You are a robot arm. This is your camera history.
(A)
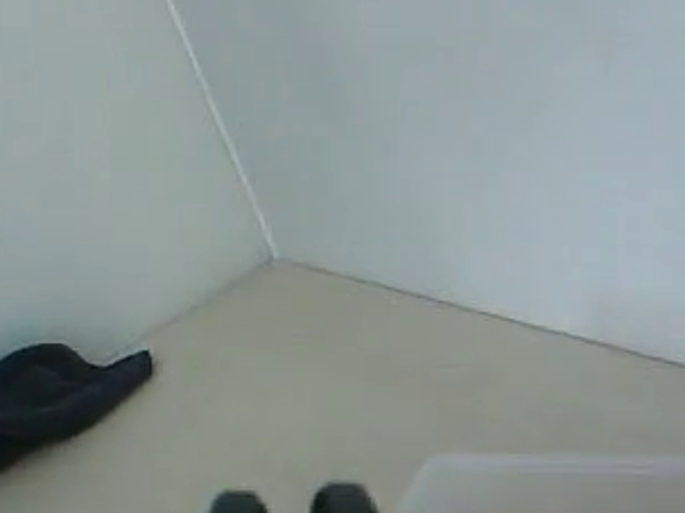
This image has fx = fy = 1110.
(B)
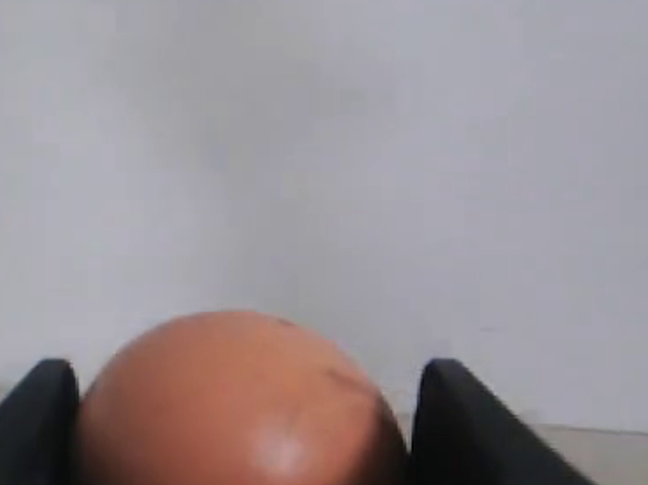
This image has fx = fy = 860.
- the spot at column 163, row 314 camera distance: 578 millimeters
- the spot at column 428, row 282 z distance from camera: 495 millimeters
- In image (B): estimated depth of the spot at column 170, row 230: 534 millimeters
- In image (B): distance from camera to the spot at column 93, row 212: 546 millimeters
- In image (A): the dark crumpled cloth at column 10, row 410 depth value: 845 millimeters
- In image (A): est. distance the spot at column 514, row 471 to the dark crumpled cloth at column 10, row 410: 493 millimeters
